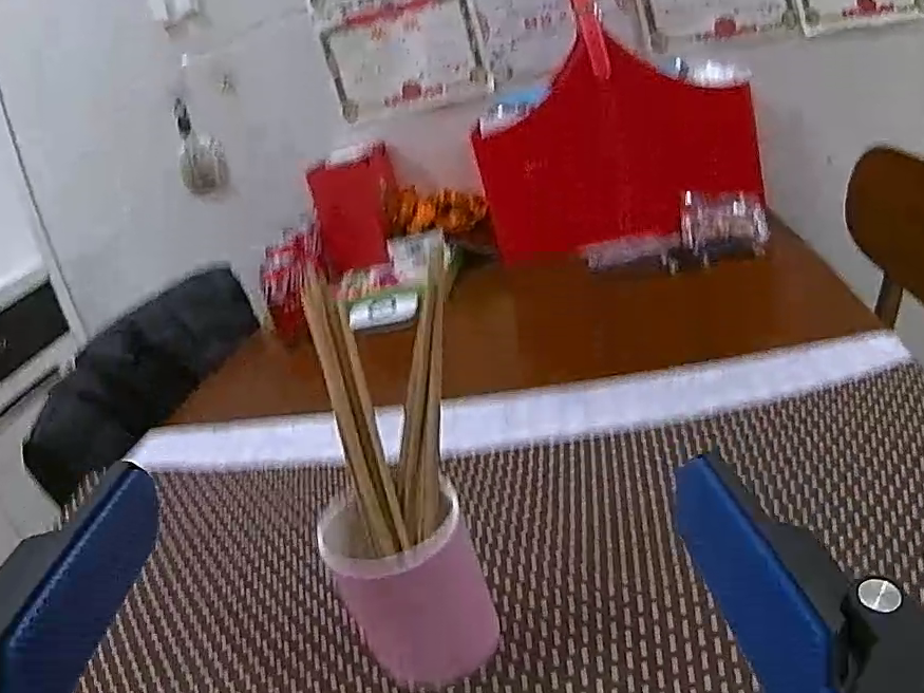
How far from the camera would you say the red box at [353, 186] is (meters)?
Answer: 1.023 meters.
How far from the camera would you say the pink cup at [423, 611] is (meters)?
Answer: 0.308 meters.
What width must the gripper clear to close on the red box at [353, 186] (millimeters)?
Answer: 117 millimeters.
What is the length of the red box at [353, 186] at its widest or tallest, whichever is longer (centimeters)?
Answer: 18.5 centimeters.
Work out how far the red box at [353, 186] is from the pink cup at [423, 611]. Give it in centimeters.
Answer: 79.0 centimeters.
